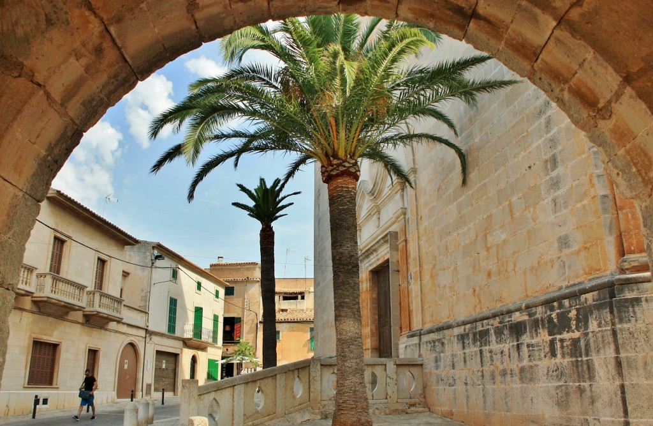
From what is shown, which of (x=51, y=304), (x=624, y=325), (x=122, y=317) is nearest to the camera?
(x=624, y=325)

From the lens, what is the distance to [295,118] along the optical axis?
362 inches

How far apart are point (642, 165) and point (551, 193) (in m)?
5.17

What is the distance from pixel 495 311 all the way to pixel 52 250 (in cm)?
1503

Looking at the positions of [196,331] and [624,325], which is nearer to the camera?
[624,325]

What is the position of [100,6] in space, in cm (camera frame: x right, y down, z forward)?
(-121, -110, 293)

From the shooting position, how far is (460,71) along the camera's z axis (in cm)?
960

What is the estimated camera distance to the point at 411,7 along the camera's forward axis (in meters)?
3.35

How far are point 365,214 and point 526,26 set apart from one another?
13.2m

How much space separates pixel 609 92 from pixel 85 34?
2.94 metres

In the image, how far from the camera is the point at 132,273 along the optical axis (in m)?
25.3

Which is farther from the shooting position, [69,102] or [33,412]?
[33,412]

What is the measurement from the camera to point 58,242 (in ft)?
61.4

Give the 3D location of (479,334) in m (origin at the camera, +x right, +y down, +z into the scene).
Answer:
(2.62, 2.08, 9.36)

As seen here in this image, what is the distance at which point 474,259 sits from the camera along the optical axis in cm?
1006

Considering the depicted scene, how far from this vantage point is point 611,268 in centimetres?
671

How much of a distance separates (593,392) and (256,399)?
5989 millimetres

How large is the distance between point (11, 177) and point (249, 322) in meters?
39.3

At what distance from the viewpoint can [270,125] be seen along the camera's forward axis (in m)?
10.9

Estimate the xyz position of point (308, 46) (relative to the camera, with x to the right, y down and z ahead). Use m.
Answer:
(-0.30, -2.76, 9.09)

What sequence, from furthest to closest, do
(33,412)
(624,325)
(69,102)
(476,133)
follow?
(33,412)
(476,133)
(624,325)
(69,102)

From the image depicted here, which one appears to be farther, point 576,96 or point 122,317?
point 122,317

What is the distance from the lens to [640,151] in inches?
121
